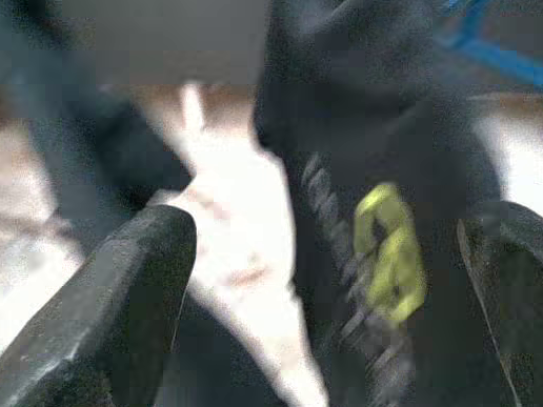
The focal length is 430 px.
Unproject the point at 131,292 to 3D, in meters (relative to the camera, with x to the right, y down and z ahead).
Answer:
(-0.021, 0.014, 0.066)

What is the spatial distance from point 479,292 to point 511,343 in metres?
0.01

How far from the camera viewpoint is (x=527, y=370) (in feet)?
0.24

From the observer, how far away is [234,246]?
3.392 feet

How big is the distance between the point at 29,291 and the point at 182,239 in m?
1.05

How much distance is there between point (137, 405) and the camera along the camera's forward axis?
69 millimetres

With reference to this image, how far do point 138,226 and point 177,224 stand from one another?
1.1cm

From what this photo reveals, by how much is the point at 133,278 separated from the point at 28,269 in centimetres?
110.1

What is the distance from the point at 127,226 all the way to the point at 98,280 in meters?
0.02

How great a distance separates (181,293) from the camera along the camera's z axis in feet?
0.30

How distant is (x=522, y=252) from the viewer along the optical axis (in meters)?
0.07

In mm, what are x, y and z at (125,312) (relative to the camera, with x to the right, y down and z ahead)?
(-22, 16, 64)

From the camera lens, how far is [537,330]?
6.9 centimetres

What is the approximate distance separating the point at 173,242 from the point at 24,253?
1120 millimetres

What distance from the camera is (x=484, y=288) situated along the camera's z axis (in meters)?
0.09

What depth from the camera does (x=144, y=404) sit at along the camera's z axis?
0.07 meters

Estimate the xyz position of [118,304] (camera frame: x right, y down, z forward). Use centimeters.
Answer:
(-2.2, 1.5, 6.3)

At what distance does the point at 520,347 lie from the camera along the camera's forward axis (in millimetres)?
74
